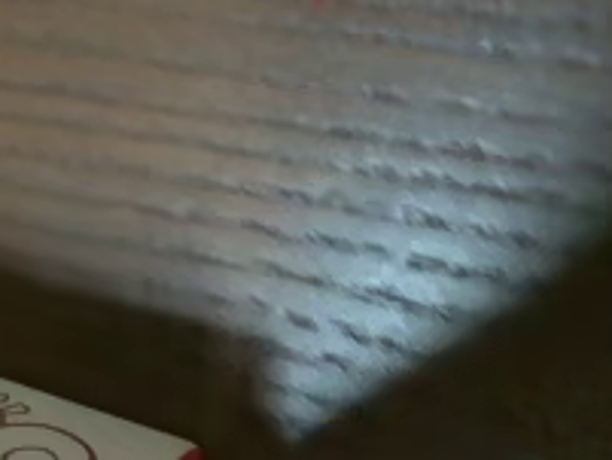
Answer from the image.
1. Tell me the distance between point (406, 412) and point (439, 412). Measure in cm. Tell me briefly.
Approximately 0.3cm.
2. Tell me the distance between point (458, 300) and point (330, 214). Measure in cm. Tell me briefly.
Approximately 1.3cm.
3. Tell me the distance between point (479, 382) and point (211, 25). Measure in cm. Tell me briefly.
Approximately 3.9cm.
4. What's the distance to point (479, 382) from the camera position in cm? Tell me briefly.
I'd say 8.7cm.
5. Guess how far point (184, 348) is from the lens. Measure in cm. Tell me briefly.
Around 10.0cm.
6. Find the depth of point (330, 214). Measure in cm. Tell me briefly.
I'd estimate 8.9cm.
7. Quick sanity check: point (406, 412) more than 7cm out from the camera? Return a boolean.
True
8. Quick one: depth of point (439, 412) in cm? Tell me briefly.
Depth: 8.9cm.
